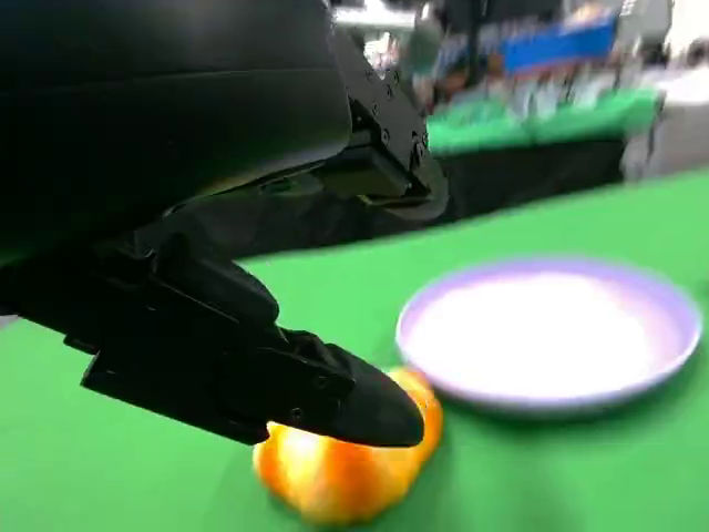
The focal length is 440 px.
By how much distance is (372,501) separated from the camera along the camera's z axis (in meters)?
0.203

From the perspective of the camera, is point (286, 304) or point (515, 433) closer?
point (515, 433)

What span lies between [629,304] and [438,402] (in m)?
0.176

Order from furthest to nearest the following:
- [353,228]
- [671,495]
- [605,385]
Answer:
[353,228] → [605,385] → [671,495]

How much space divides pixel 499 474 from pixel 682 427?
3.86 inches

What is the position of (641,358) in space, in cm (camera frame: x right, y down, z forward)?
(17.7, 5.7, 27.2)

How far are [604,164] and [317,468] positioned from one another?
94.1cm

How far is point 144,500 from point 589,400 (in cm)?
25.9

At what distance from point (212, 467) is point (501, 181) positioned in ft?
2.813

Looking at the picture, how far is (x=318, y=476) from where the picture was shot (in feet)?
0.677

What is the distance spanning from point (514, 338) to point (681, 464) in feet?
0.450

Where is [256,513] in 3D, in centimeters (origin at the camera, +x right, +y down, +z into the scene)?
(-5.5, 13.1, 22.9)

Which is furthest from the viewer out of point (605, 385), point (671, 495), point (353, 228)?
point (353, 228)

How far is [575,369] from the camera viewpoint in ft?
0.912

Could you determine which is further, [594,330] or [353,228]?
[353,228]

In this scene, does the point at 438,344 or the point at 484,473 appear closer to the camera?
the point at 484,473

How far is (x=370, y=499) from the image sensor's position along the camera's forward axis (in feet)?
0.665

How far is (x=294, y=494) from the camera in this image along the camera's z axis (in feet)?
0.693

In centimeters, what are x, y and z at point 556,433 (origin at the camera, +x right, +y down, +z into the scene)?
(10.7, 9.1, 23.5)

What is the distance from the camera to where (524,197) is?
0.964 meters

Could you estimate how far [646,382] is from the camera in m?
0.230

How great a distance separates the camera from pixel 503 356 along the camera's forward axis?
1.018ft

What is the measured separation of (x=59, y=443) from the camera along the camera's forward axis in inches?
13.02
